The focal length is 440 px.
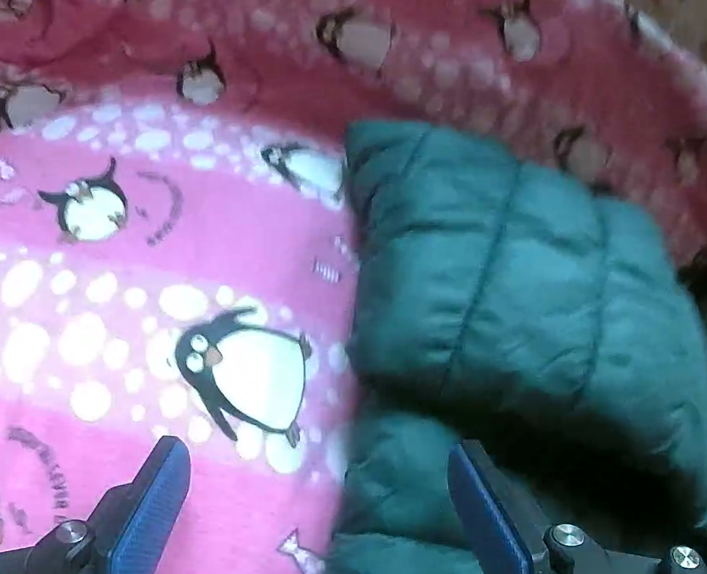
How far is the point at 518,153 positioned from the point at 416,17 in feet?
0.40

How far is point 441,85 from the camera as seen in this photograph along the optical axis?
0.923 ft

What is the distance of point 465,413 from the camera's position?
0.15 meters

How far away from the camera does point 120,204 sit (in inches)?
7.25

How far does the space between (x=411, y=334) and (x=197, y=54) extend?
9.69 inches

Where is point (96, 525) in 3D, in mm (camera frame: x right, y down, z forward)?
(-50, 46, 67)

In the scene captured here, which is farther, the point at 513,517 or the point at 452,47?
the point at 452,47

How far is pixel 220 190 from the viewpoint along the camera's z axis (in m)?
0.21

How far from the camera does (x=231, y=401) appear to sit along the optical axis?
0.472 ft

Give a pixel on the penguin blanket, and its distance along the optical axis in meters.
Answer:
(36, 271), 0.150 meters

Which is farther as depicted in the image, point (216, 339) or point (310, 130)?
point (310, 130)

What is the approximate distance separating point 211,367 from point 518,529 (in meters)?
0.11

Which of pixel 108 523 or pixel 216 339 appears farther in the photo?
pixel 216 339

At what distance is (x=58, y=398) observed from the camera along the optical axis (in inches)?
4.83

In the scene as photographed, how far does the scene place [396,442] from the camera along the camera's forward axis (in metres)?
0.14

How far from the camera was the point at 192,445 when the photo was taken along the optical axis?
130 millimetres

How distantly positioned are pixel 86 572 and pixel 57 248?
0.15 m

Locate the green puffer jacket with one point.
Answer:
(525, 300)

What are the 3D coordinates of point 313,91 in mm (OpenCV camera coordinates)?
(-25, -134, 282)
